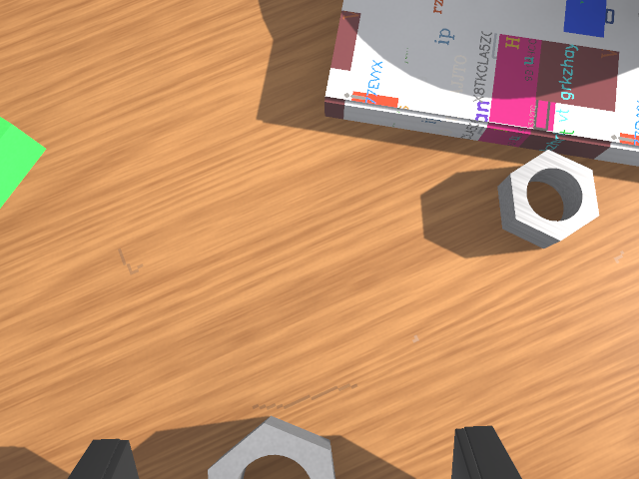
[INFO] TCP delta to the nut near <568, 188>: right 66 mm; up 47 mm; forward 40 mm
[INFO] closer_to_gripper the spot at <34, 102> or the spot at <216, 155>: the spot at <216, 155>
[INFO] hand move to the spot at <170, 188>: left 33 mm; up 44 mm; forward 47 mm
